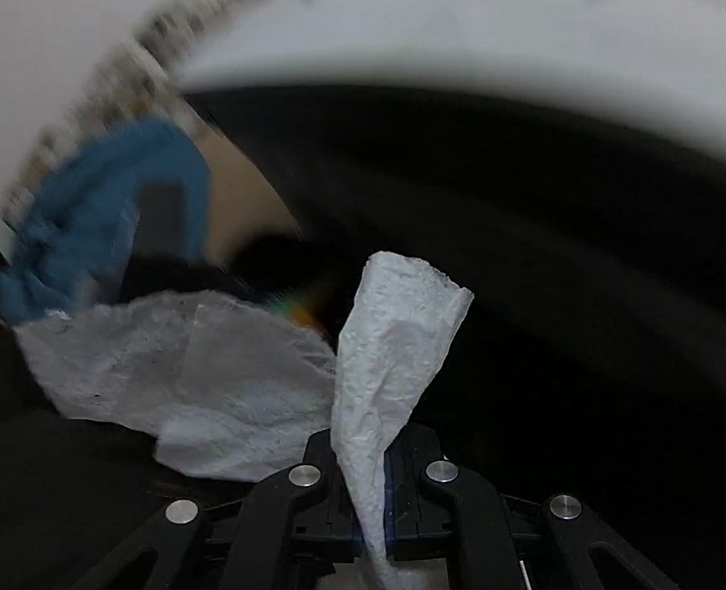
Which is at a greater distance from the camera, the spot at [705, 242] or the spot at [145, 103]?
The spot at [145, 103]
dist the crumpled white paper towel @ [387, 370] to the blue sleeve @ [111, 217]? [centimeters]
About 85.2 cm
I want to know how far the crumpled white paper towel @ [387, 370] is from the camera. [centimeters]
About 9.6 cm
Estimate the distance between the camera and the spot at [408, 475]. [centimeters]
About 8.4 cm
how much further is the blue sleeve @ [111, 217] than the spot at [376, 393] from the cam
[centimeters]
About 62.4 cm
